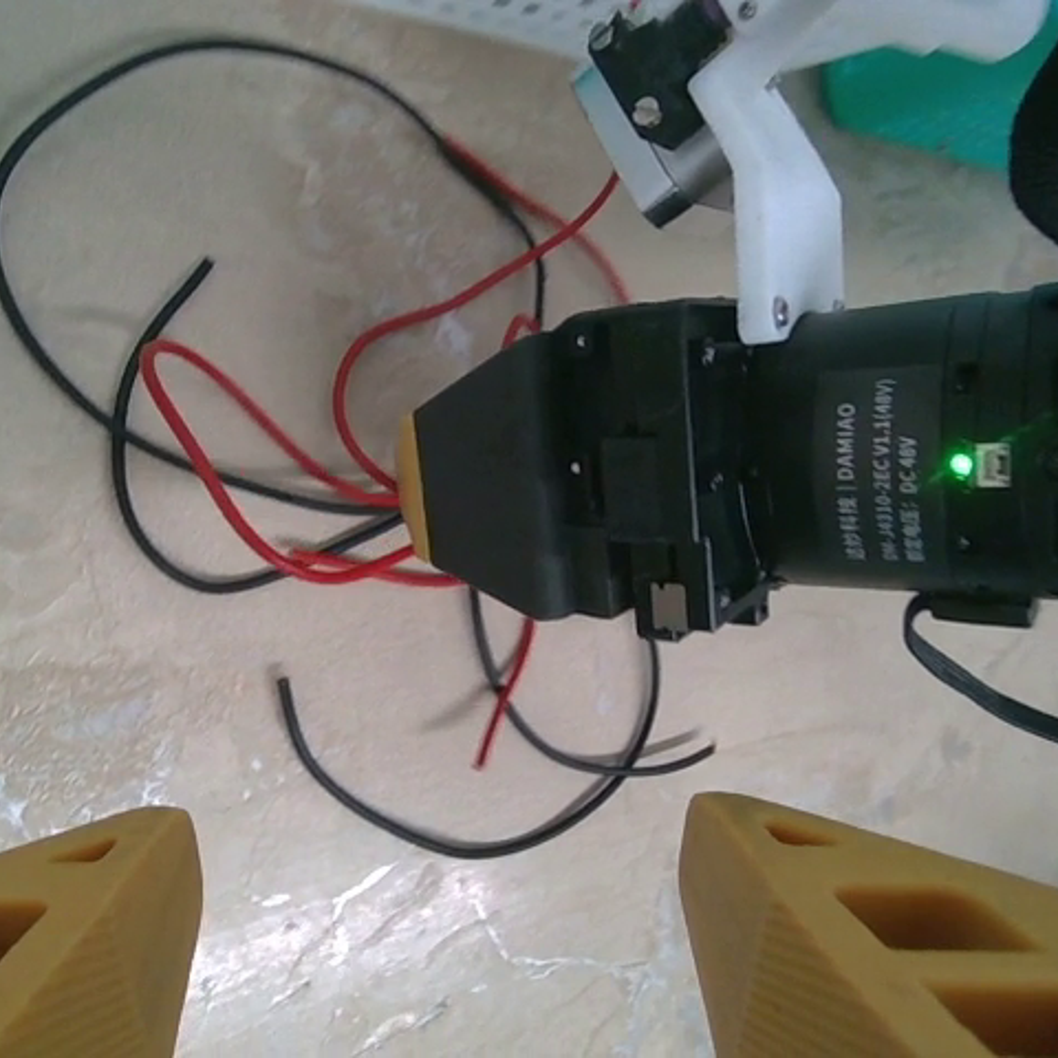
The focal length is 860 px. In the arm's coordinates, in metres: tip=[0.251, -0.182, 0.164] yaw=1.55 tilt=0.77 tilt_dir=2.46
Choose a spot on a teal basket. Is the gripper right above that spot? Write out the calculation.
Teal basket: at (946, 104)
Going straight down, the gripper lands at: (139, 718)
Error right in the image ≈ 0.279 m
Error up in the image ≈ 0.227 m
Image right, in the arm's axes = (cos(yaw), sin(yaw)) = (cos(1.55), sin(1.55)) = (0.021, 1.000)
Image up, in the arm's axes = (-sin(yaw), cos(yaw)) = (-1.000, 0.021)
Move = error right × image right + error up × image up = 0.279 × (0.021, 1.000) + 0.227 × (-1.000, 0.021) = (-0.221, 0.284) m
New position = tip + move = (0.251, -0.182) + (-0.221, 0.284) = (0.030, 0.102) m
Distance to move = √((-0.221)² + 0.284²) = 0.360 m
Lined up (within 0.02 m)? 0.360 ≥ 0.02, so no
